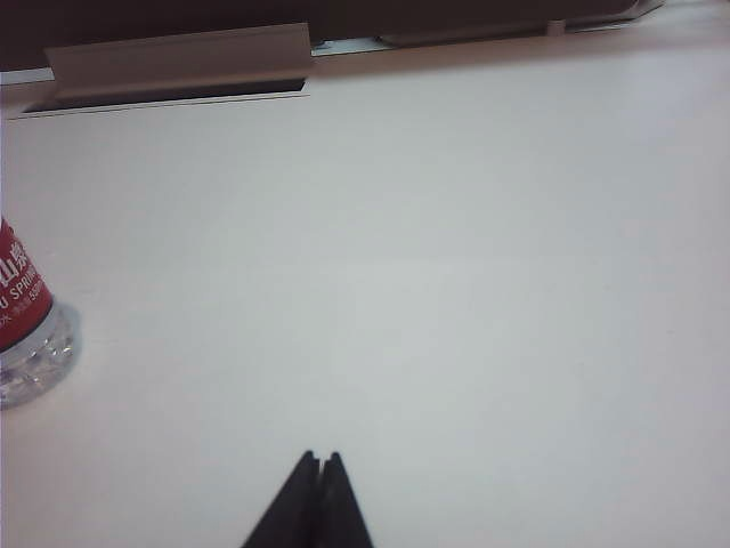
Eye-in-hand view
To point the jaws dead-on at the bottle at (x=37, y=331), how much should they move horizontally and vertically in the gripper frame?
The gripper should go 16.6 centimeters to the left and 8.4 centimeters down.
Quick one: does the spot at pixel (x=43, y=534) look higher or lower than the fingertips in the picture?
In the picture, the spot at pixel (x=43, y=534) appears lower than the fingertips.
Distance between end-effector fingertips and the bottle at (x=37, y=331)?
Looks like 23.7 centimeters.
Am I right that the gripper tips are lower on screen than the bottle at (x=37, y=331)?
Yes.
